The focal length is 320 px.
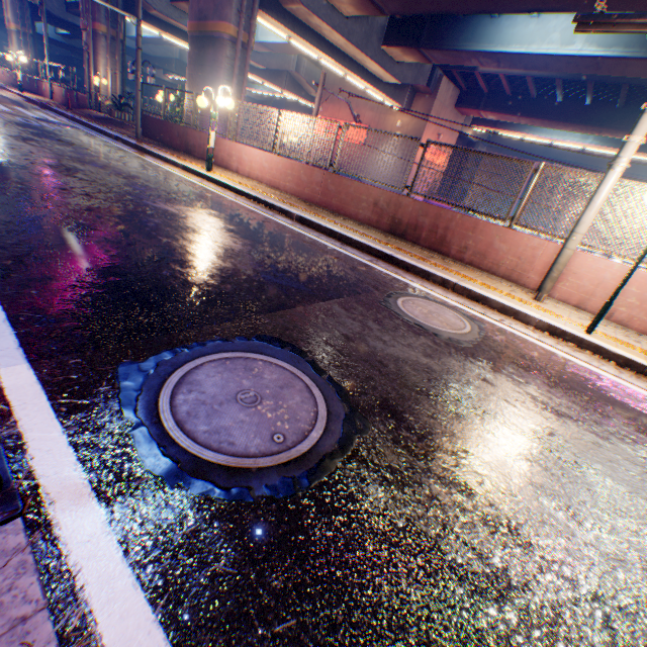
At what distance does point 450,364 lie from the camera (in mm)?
3291

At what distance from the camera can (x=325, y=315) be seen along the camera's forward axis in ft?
11.6

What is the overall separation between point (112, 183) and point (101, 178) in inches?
15.0

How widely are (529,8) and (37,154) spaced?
1613 cm

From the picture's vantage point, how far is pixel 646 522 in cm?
205

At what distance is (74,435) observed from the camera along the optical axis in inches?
61.7

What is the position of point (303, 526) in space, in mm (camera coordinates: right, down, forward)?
(-89, 920, 1468)

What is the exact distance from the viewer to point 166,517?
4.44ft

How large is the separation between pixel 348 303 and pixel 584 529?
2862 mm

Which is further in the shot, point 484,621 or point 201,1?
point 201,1

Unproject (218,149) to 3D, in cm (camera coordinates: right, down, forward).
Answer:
(-398, -663, 1230)

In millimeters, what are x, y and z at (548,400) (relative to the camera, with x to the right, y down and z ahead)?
(2189, 753, 3148)

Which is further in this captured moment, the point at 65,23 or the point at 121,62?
the point at 65,23

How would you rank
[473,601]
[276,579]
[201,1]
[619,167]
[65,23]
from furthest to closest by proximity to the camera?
[65,23] > [201,1] > [619,167] > [473,601] > [276,579]

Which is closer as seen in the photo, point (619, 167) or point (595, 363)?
point (595, 363)

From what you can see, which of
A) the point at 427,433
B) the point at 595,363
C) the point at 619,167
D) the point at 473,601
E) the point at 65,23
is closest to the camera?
the point at 473,601

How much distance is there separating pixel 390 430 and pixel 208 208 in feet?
20.3

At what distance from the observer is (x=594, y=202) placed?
5273 mm

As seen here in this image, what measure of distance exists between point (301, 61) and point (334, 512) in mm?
38882

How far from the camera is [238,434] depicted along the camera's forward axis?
5.99 feet

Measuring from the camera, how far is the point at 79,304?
2.53 meters

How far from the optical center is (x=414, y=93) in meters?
25.2

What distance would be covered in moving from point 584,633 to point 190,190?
9.19 m
